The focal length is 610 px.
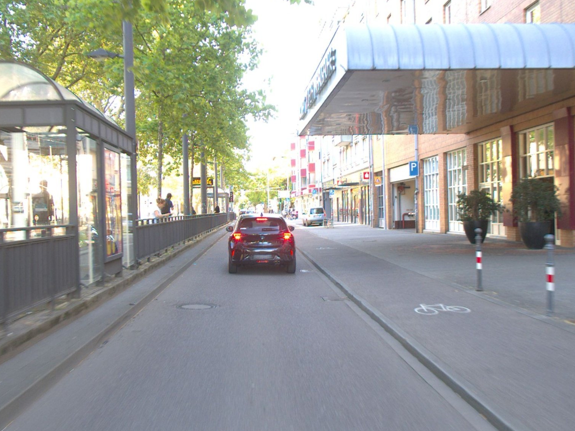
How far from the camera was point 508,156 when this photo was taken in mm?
22780

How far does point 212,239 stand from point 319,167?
1869 inches

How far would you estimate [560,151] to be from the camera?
1909cm

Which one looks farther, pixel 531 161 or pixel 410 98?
pixel 531 161

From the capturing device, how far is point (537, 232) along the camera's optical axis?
1844 cm

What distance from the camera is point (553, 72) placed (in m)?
14.8

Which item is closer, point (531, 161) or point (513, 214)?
point (513, 214)

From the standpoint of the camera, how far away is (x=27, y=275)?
6.43 m

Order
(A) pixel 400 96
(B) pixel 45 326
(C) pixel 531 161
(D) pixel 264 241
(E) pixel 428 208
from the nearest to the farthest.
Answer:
1. (B) pixel 45 326
2. (D) pixel 264 241
3. (A) pixel 400 96
4. (C) pixel 531 161
5. (E) pixel 428 208

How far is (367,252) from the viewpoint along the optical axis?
819 inches

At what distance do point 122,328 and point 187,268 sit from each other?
26.0 ft

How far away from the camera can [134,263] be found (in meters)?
12.3

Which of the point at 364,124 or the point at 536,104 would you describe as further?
the point at 364,124

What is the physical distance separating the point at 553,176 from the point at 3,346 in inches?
733

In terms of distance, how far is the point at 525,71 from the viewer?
14.6 m

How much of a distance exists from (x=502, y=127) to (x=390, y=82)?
972 centimetres

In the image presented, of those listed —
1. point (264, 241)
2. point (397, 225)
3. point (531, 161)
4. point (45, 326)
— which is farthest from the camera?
point (397, 225)

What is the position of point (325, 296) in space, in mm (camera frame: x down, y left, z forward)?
(1451, -722, 11611)

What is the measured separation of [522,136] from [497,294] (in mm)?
13597

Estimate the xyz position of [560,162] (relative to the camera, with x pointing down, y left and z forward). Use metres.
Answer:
(-1.56, -8.39, 19.12)

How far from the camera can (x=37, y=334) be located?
624 centimetres

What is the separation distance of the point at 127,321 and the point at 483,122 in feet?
66.5

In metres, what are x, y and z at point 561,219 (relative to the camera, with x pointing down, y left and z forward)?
(0.12, -8.20, 18.62)
